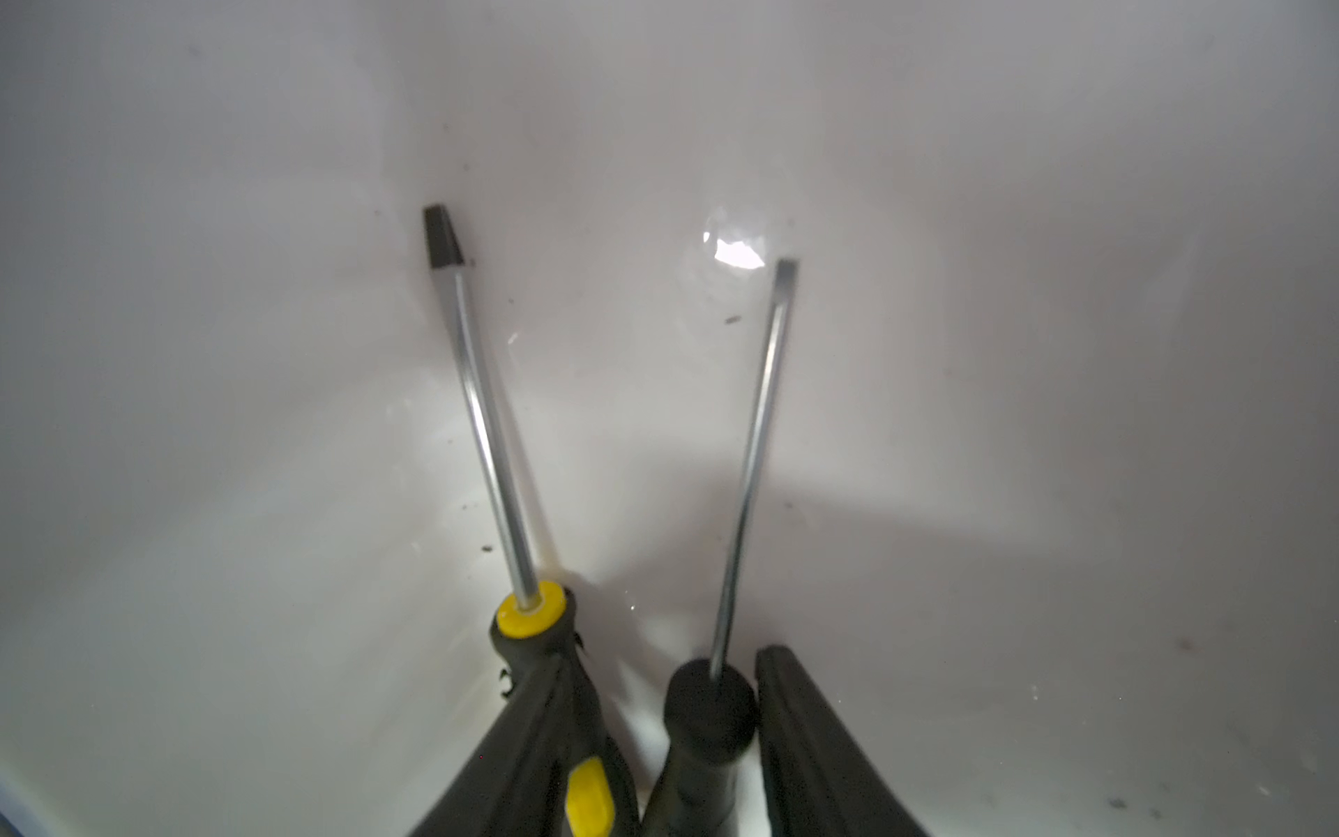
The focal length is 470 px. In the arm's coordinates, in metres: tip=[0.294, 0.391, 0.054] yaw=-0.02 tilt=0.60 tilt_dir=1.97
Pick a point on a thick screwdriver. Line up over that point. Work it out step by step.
Thick screwdriver: at (708, 699)
Where the gripper would land: (667, 674)
Gap right in the picture ≈ 0.009 m
Gap up in the picture ≈ -0.003 m
Picture right, in the arm's axes = (cos(yaw), sin(yaw)) = (cos(-0.02), sin(-0.02)) = (1.000, -0.020)
Picture up, in the arm's axes = (-sin(yaw), cos(yaw)) = (0.020, 1.000)
Move = gap right × picture right + gap up × picture up = 0.009 × (1.000, -0.020) + (-0.003) × (0.020, 1.000) = (0.009, -0.003) m
Goal = tip + move = (0.294, 0.391) + (0.009, -0.003) = (0.303, 0.388) m
Distance to move = √(0.009² + (-0.003)²) = 0.009 m
Lined up already (within 0.02 m)? 0.009 < 0.02, so yes
